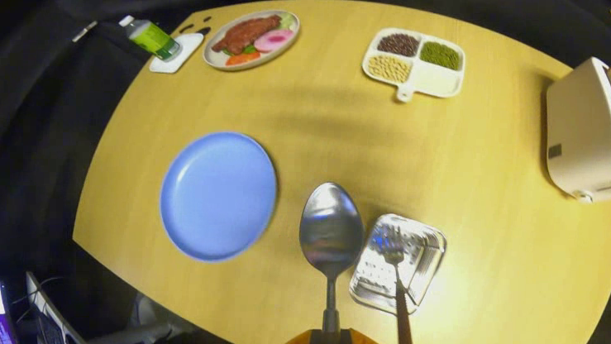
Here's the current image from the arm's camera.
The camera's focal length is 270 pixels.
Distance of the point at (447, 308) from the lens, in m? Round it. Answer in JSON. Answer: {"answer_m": 0.27}
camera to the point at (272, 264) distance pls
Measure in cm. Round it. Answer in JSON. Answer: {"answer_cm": 35}
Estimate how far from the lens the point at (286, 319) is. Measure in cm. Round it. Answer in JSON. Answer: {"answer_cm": 31}
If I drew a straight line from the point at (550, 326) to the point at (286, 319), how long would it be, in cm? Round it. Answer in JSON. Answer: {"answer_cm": 40}
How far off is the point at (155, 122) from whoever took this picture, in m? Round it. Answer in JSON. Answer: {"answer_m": 0.51}
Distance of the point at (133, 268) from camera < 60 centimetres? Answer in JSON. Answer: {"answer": true}
